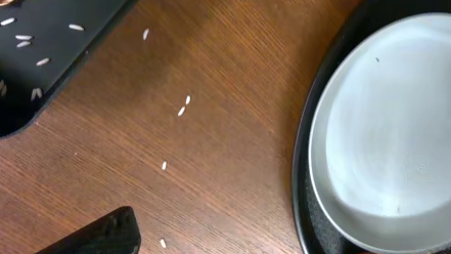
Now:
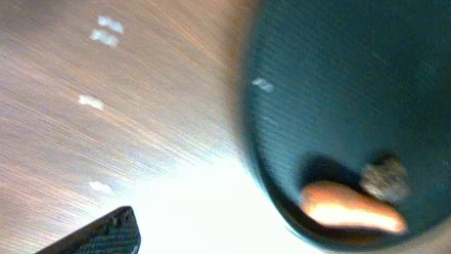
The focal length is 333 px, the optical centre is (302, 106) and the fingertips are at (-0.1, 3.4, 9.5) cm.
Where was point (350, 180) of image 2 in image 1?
out of view
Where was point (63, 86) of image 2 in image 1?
[145, 153]
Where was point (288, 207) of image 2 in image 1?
out of view
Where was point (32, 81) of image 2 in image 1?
[122, 149]
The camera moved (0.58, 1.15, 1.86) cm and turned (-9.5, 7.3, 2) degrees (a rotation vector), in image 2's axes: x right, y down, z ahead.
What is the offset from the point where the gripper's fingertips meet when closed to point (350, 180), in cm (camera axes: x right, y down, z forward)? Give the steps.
In image 1: out of view, so can't triangulate
Depth by eye ≈ 30.8 cm
Right of the camera = (x - centre x) · depth / focal length = (350 - 302) · 30.8 / 333 = 4.4 cm
Down from the camera = (y - centre y) · depth / focal length = (180 - 106) · 30.8 / 333 = 6.8 cm
Offset = (right, down, depth) - fingertips = (4.4, 6.8, 30.8) - (-0.1, 3.4, 9.5) = (4.5, 3.4, 21.3) cm
Between the fingers? no
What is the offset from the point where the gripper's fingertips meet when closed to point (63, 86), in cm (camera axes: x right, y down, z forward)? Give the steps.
In image 1: (145, 153)
Lens distortion: small
Corrected for the turn = (145, 153) rotated by (9.5, -7.3, -2) degrees = (93, 105)
Parallax in x = 93 - 63 = 30 px
Pixels from centre = 93 - 302 = -209 px
Depth = (focal length · move right - pixels from centre · move ahead) / parallax = (333 · 0.58 - (-209) · 1.86) / 30 = (193.14 - (-388.74)) / 30 = 581.88 / 30 = 19.4 cm
Right of the camera = (x - centre x) · depth / focal length = (63 - 302) · 19.4 / 333 = -13.9 cm
Down from the camera = (y - centre y) · depth / focal length = (86 - 106) · 19.4 / 333 = -1.2 cm
Offset = (right, down, depth) - fingertips = (-13.9, -1.2, 19.4) - (-0.1, 3.4, 9.5) = (-13.8, -4.6, 9.9) cm
Between the fingers? no
